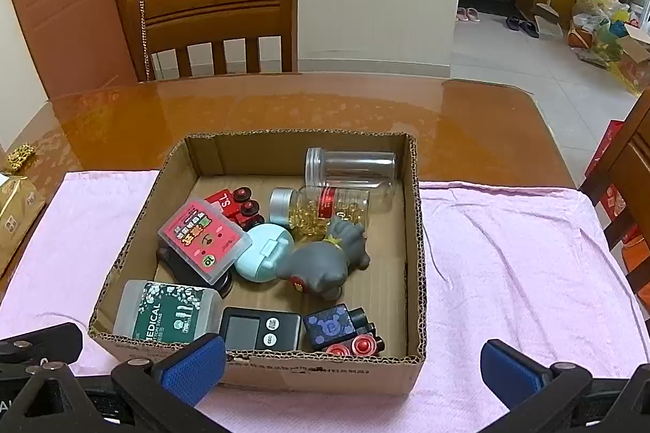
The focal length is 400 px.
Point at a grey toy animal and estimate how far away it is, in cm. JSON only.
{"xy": [318, 268], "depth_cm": 30.9}
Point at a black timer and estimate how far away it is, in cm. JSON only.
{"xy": [248, 328], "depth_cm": 31.6}
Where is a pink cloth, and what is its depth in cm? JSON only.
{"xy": [522, 268], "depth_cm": 37.8}
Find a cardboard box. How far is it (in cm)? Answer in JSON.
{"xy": [203, 164], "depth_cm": 42.7}
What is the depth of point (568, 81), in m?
2.232
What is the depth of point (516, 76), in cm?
218.5
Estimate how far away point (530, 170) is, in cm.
47.8
